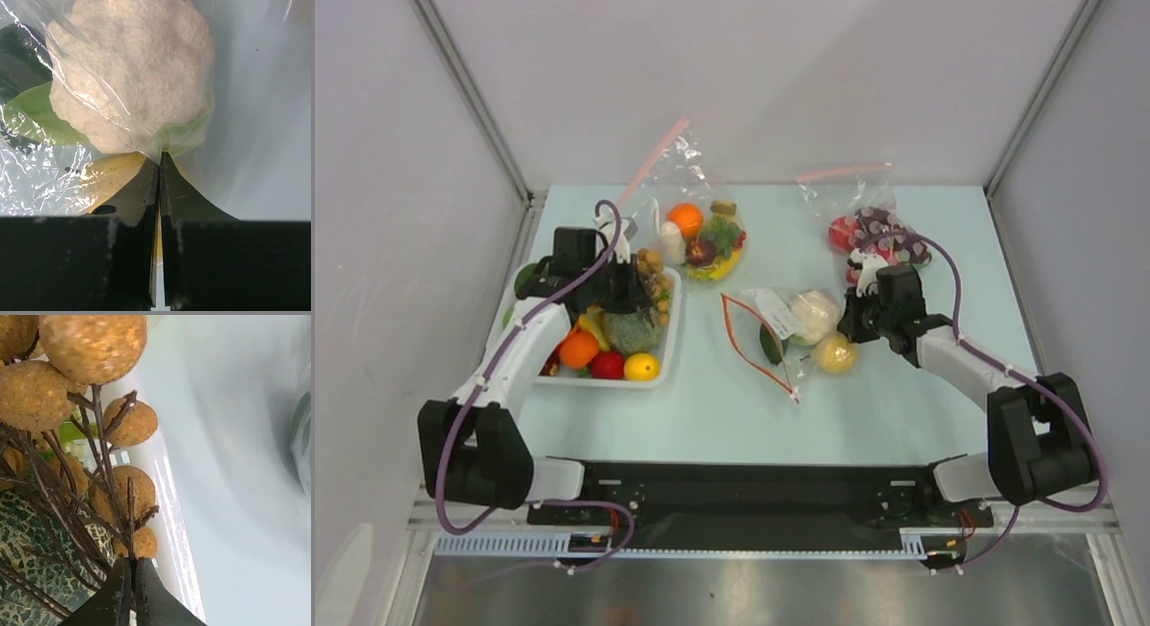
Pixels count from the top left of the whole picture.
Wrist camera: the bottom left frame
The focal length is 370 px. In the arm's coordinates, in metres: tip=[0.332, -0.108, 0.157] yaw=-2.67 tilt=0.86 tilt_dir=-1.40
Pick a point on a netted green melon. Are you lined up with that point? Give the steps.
Netted green melon: at (25, 532)
Going straight down, the gripper lands at: (118, 554)
Offset right in the picture ≈ -0.040 m
Offset up in the picture ≈ 0.011 m
Picture right, in the arm's axes = (cos(yaw), sin(yaw)) = (cos(-2.67), sin(-2.67)) = (-0.891, -0.454)
Picture up, in the arm's axes = (-sin(yaw), cos(yaw)) = (0.454, -0.891)
Move = offset right × picture right + offset up × picture up = -0.040 × (-0.891, -0.454) + 0.011 × (0.454, -0.891) = (0.041, 0.008) m
New position = tip + move = (0.332, -0.108) + (0.041, 0.008) = (0.373, -0.100) m
Distance to move = √(0.041² + 0.008²) = 0.042 m
Lined up (within 0.02 m)? 0.042 ≥ 0.02, so no
